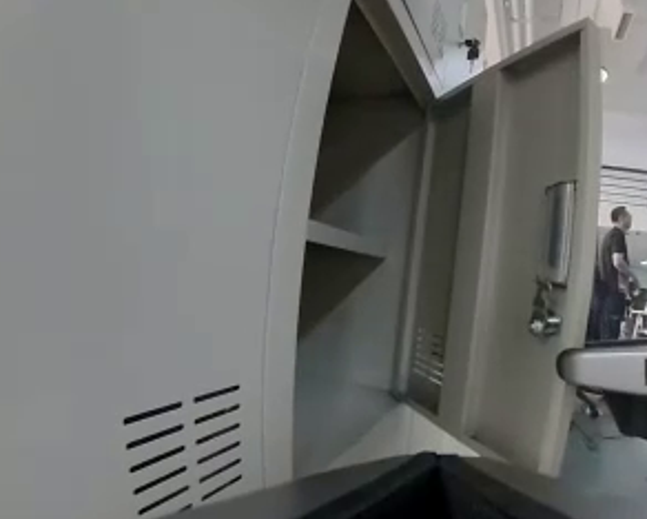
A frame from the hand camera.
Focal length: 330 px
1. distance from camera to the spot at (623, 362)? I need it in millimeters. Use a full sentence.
The distance between the lens and the spot at (623, 362) is 159 mm.
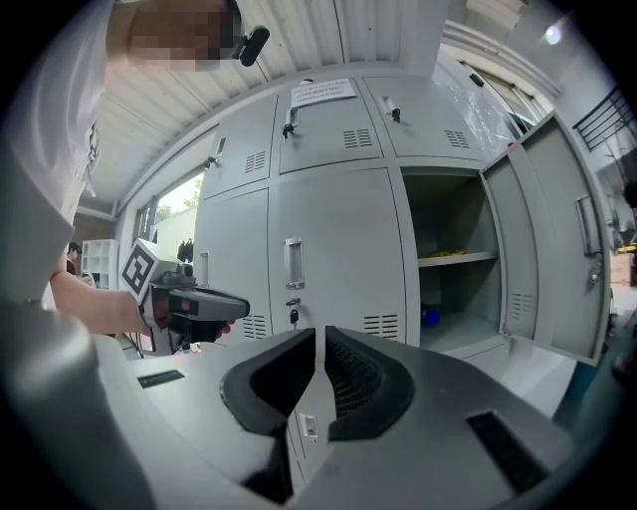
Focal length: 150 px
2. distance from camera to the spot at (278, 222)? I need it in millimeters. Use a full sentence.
The distance between the lens and the spot at (278, 222) is 345 mm.
